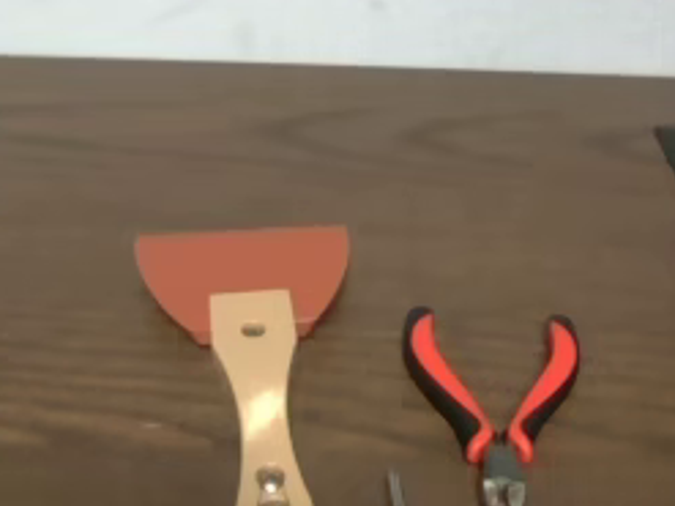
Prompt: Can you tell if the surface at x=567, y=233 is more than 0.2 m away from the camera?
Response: yes

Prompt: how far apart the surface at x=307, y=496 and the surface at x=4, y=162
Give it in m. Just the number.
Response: 0.300

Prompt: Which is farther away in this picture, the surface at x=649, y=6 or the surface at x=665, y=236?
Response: surface at x=649, y=6

